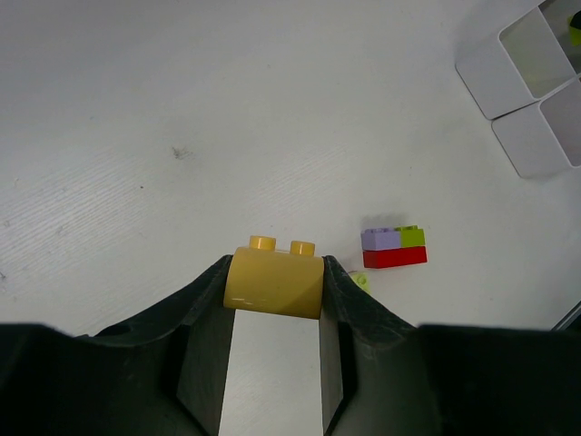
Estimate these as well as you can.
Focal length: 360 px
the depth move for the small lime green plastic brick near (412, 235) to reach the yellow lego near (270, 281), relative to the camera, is closer
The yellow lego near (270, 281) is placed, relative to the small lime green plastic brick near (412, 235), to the left in this shot.
